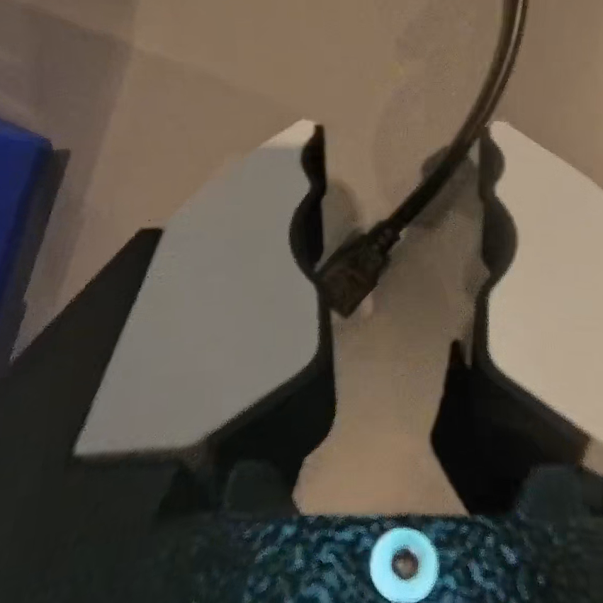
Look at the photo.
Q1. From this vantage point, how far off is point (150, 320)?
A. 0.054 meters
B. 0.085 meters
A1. B

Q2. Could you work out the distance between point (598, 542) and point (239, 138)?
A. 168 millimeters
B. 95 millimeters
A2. A

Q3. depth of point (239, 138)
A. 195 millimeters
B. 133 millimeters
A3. A

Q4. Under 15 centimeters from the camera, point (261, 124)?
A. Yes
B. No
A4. B

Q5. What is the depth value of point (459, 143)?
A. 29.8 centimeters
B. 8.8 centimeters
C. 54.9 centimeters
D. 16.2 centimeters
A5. D

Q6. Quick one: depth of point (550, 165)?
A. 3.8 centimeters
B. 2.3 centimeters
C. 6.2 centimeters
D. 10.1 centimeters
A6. D

